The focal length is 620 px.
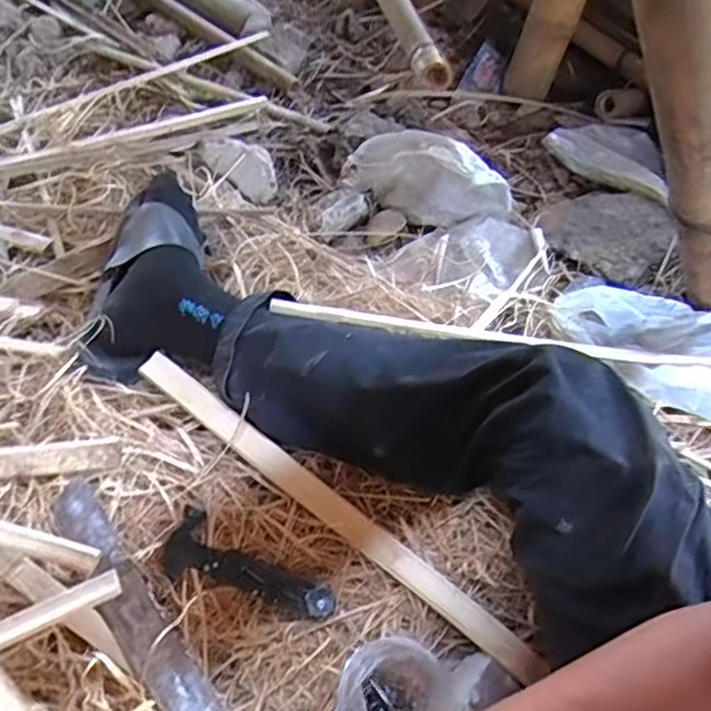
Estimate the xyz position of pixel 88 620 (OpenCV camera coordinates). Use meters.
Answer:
(-0.224, 0.223, 0.525)

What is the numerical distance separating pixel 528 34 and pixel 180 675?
1.137m

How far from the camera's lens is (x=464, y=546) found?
23.17 inches

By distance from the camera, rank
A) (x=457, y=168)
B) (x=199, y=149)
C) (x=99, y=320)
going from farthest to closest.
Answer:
(x=199, y=149) → (x=457, y=168) → (x=99, y=320)

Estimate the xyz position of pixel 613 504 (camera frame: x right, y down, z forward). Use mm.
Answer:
(196, 113, 475)

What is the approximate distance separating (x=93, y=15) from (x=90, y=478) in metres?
1.096

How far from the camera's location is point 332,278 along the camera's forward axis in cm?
80.2

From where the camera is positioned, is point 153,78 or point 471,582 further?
point 153,78

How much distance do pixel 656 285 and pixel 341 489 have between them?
1.967 ft

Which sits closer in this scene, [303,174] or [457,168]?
[457,168]

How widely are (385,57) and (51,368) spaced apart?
35.76 inches

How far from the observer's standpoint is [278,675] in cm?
54.2

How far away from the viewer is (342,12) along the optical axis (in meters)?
1.328

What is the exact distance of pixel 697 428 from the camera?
71.0 cm

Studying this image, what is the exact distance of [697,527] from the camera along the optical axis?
0.468 m

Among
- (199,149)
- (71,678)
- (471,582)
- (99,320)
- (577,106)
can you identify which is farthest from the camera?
(577,106)

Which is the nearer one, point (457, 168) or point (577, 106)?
point (457, 168)

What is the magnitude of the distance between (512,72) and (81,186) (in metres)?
0.849

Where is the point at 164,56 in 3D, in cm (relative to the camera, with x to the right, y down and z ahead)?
(-36.9, -57.7, 120.5)

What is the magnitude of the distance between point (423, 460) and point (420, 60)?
0.431m

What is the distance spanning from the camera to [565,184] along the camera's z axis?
102.1cm

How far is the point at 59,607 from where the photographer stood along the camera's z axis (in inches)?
17.84

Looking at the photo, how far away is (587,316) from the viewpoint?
2.520 ft
